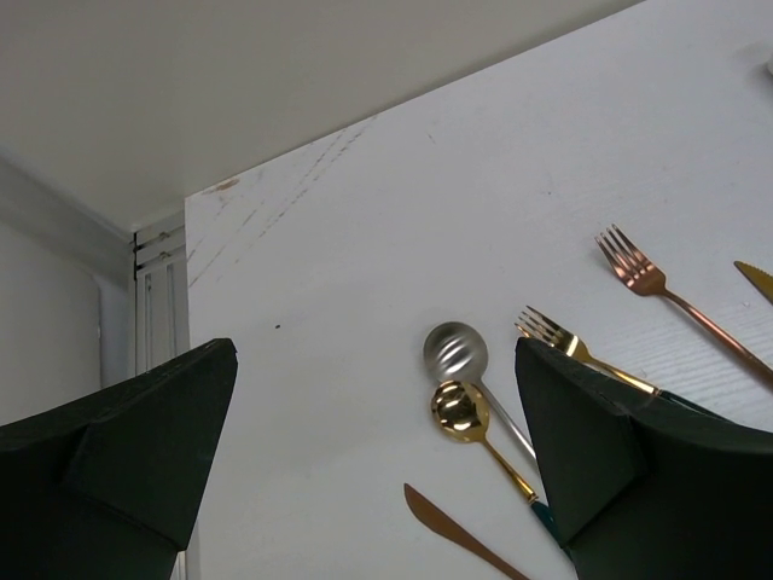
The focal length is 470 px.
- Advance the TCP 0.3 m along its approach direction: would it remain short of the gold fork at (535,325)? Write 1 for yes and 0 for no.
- 0
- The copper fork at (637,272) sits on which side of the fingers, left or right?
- right
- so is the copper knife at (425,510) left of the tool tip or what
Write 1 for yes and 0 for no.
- 0
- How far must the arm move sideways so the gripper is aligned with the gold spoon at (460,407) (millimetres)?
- 57 mm right
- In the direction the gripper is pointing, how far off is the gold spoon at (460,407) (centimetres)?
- ~7.0 cm
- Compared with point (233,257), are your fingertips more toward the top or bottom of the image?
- bottom
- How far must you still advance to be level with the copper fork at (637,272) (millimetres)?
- ~161 mm
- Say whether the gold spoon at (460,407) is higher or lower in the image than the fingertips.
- lower
